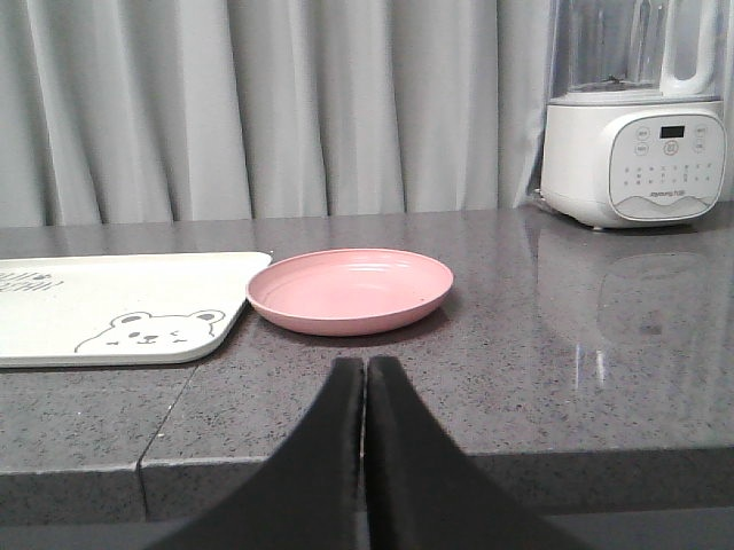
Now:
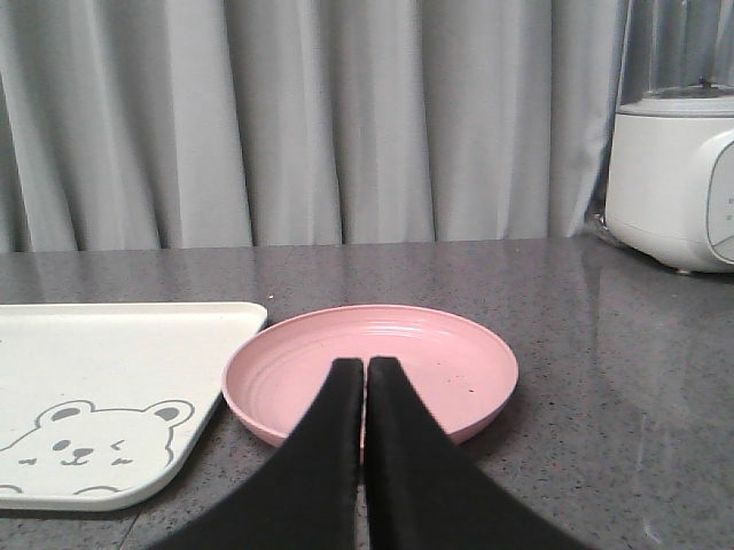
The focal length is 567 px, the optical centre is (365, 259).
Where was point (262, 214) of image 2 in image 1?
[259, 193]
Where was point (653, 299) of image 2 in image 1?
[569, 247]
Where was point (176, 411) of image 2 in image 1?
[212, 316]
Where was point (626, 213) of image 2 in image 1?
[554, 184]
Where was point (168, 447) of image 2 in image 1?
[210, 333]
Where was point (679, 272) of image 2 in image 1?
[594, 229]
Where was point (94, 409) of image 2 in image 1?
[152, 316]
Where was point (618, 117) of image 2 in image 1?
[549, 108]
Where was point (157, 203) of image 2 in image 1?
[170, 184]
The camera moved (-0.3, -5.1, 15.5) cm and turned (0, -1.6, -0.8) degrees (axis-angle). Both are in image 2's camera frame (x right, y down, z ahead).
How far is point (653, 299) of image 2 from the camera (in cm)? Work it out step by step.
Same point in image 1: (569, 247)
Lens distortion: small
Corrected for the turn = (569, 247) rotated by (0, 1.6, 0.8) degrees = (587, 250)
Disparity in x = 587 - 653 = -66 px
Pixels from centre = 587 - 365 = 222 px
Depth = (focal length * move right - pixels from centre * move ahead) / disparity = (567 * (-0.3) - 222 * 15.5) / (-66) = (-170.1 - 3441) / (-66) = -3611.1 / (-66) = 54.7 cm
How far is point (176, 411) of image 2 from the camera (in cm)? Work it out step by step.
Same point in image 1: (212, 316)
Lens distortion: small
Corrected for the turn = (212, 316) rotated by (0, 1.6, 0.8) degrees = (228, 314)
Disparity in y = 314 - 411 = -97 px
Pixels from centre = 314 - 259 = 55 px
Depth = (focal length * move down - pixels from centre * move ahead) / disparity = (567 * (-5.1) - 55 * 15.5) / (-97) = (-2891.7 - 852.5) / (-97) = -3744.2 / (-97) = 38.6 cm
